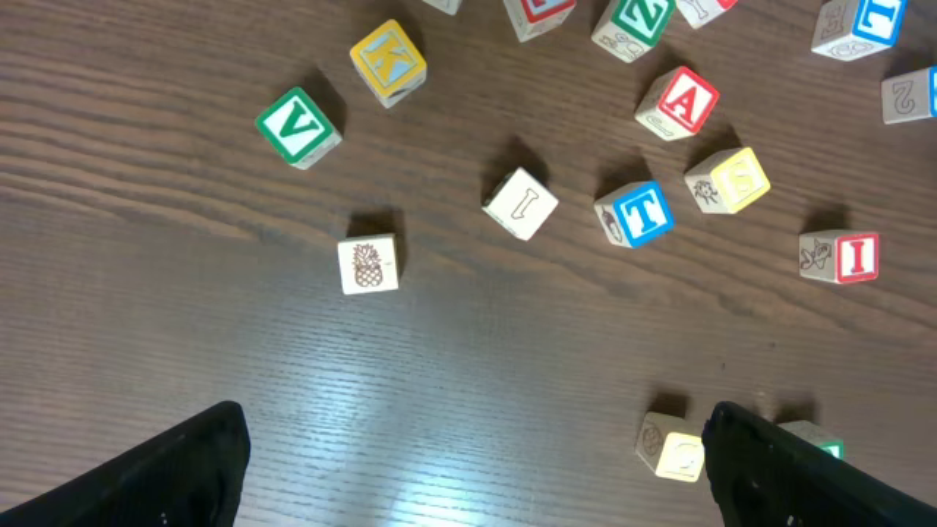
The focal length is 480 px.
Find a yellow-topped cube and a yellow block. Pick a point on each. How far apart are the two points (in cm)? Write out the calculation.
Yellow-topped cube: pixel (388, 60), depth ≈ 25.0 cm
Yellow block: pixel (740, 180), depth ≈ 28.1 cm
Offset in the image plane ≈ 21.1 cm
Depth offset = 28.1 − 25.0 = 3.1 cm
Total distance = √(offset in the image plane² + depth offset²) = √(21.1² + 3.1²) = 21.3 cm
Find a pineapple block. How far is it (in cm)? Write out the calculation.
Pixel: (369, 251)
Edges: (340, 267), (396, 261)
Size in the image = √((396 − 340)² + (267 − 261)²) = 56 px
Actual size ≈ 3.0 cm
Depth = focal length × actual size ÷ size in the image = 480 × 3.0 ÷ 56 = 25.7 cm
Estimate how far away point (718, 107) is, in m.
0.306
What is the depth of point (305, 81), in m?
0.275
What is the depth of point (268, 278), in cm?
28.6
